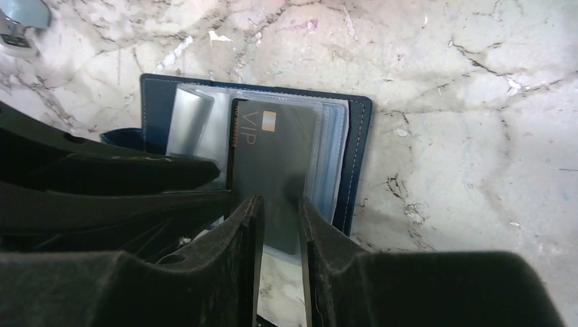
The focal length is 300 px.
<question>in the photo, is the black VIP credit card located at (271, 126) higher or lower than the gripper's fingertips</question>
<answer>Higher.</answer>
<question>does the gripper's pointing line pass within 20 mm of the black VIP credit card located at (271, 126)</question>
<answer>Yep.</answer>
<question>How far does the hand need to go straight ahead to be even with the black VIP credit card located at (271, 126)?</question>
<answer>Approx. 4.9 cm.</answer>
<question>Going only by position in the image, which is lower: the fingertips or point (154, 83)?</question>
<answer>The fingertips.</answer>
